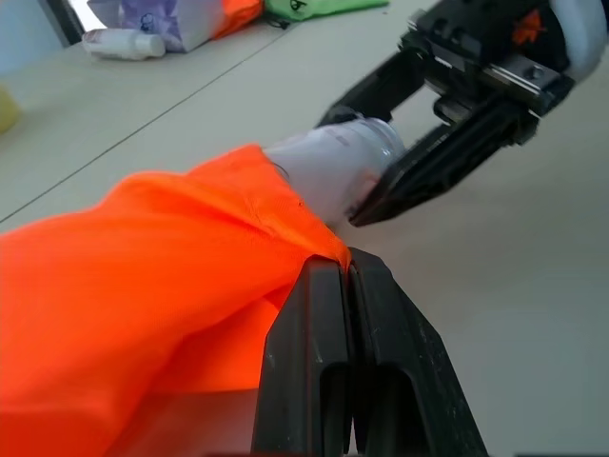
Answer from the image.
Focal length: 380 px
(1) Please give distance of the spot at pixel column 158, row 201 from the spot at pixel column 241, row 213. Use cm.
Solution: 4.3
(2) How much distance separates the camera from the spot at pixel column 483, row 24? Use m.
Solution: 0.145
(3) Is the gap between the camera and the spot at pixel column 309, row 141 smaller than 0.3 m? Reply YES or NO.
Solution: YES
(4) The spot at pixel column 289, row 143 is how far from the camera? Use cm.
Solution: 15.7
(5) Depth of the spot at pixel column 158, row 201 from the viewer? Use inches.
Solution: 5.3
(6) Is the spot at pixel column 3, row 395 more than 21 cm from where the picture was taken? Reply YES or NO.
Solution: NO
